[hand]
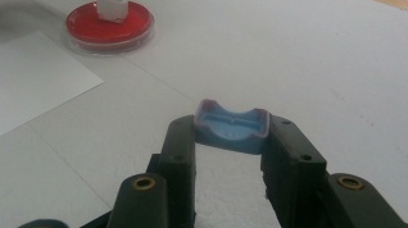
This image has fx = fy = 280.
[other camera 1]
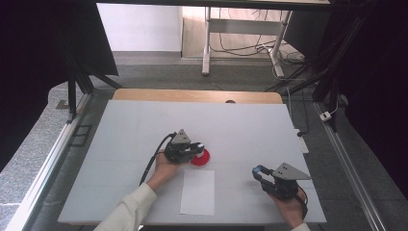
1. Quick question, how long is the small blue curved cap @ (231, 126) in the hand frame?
Measured along its longest side, the small blue curved cap @ (231, 126) in the hand frame is about 2.2cm.
